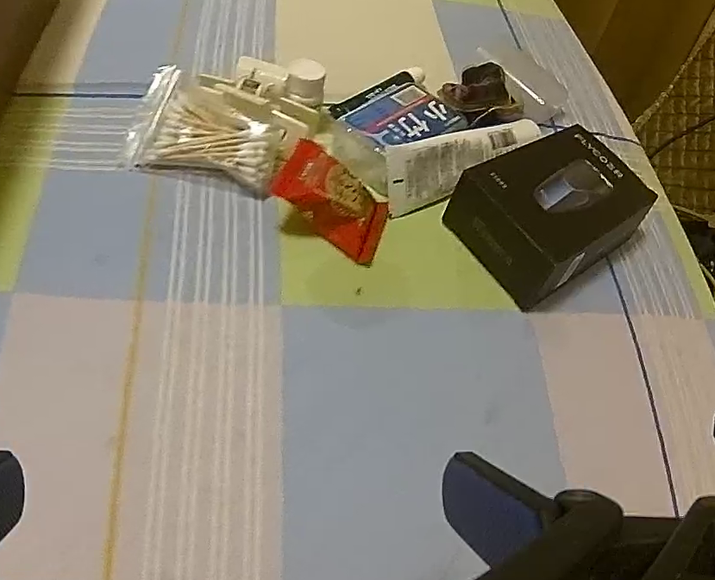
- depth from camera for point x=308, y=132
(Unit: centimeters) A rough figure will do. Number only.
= 39
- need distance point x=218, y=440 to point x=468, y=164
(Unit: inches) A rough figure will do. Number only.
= 9
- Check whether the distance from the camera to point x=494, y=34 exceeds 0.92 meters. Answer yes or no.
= No
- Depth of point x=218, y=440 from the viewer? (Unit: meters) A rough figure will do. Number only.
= 0.29
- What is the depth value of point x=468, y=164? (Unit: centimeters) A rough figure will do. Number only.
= 41
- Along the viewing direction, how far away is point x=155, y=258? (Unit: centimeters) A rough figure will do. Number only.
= 34
